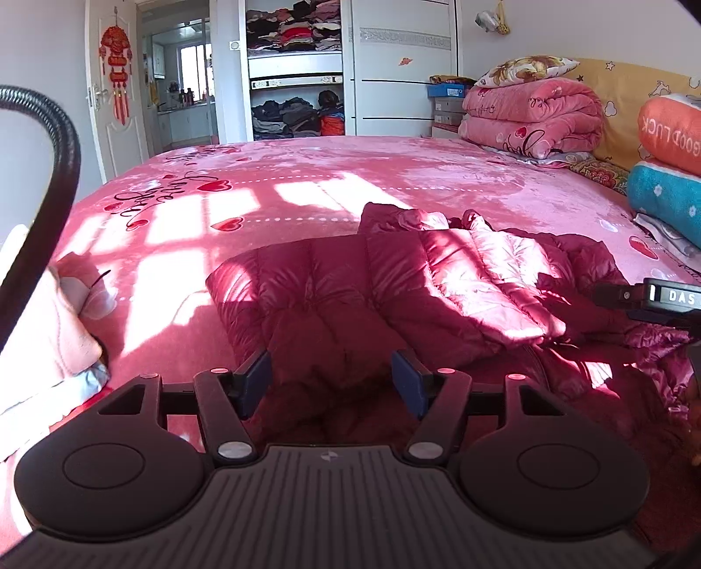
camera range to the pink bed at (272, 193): 23 inches
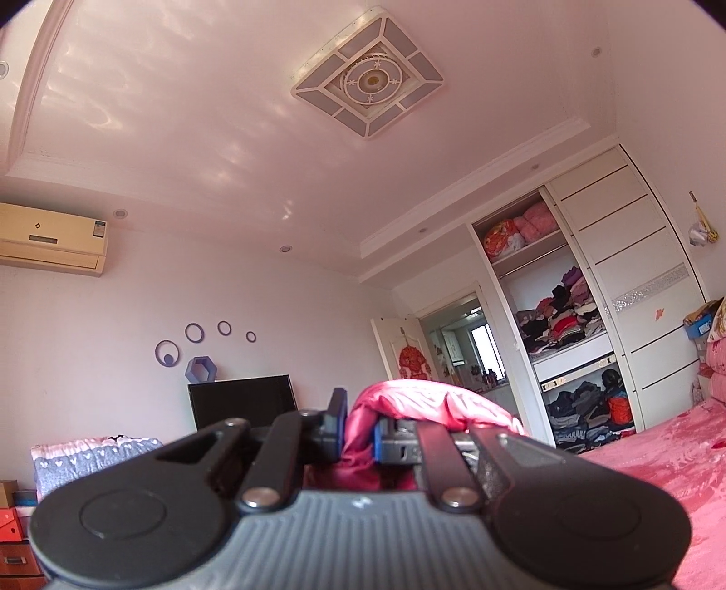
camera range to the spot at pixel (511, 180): 90 inches
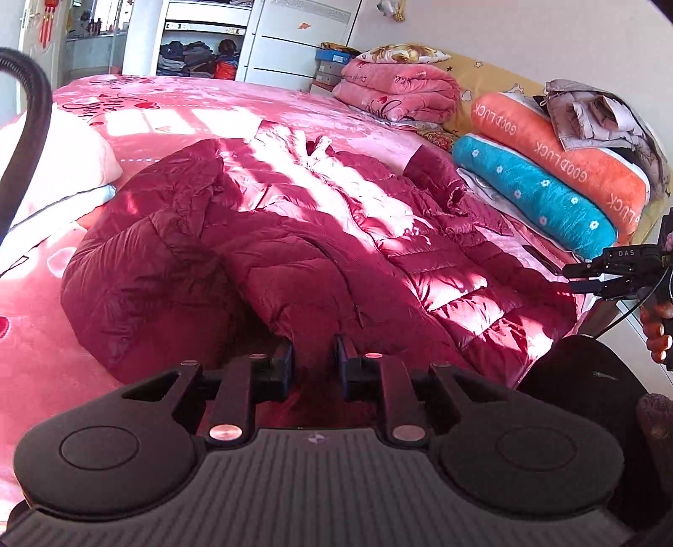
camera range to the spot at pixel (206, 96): 38 inches
